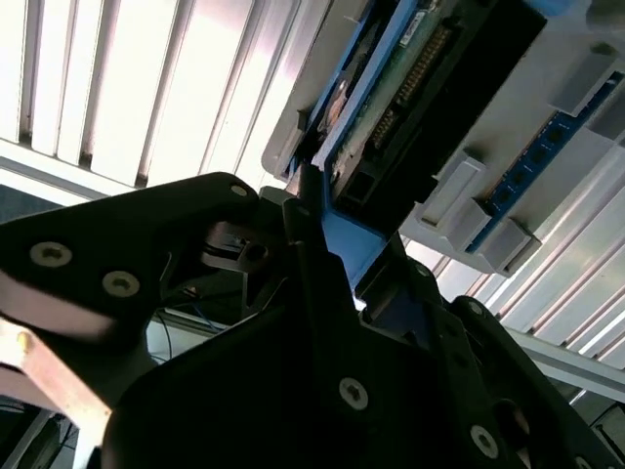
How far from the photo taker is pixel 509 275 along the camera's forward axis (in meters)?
0.28

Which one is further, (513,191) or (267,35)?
(513,191)

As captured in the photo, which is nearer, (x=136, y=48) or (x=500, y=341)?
(x=500, y=341)

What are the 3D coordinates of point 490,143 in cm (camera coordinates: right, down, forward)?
(11.8, -5.8, 25.2)

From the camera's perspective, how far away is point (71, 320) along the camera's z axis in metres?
0.06

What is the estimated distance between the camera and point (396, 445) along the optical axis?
0.209 ft

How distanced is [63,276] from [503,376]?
0.10 meters

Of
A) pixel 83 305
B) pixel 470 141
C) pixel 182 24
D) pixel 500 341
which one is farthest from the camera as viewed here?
pixel 470 141

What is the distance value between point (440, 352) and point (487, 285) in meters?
0.27

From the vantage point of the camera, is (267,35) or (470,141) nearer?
(267,35)

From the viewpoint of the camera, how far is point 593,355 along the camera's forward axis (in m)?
0.37

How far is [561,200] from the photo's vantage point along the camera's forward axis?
27.7 cm

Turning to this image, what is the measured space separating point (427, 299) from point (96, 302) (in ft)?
0.25

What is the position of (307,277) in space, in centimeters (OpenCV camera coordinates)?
(-0.1, 1.0, 8.4)

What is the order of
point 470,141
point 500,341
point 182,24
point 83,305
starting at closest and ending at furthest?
point 83,305 → point 500,341 → point 182,24 → point 470,141

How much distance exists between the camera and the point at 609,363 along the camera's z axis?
37.3 centimetres

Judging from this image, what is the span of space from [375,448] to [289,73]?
224 millimetres

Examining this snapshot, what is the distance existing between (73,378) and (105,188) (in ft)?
0.83

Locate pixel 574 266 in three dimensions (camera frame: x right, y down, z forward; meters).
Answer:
(0.216, 0.028, 0.315)

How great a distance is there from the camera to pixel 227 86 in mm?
244

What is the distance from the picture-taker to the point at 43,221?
73 mm

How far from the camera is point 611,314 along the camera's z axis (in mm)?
341

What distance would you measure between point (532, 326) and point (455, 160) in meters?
0.20
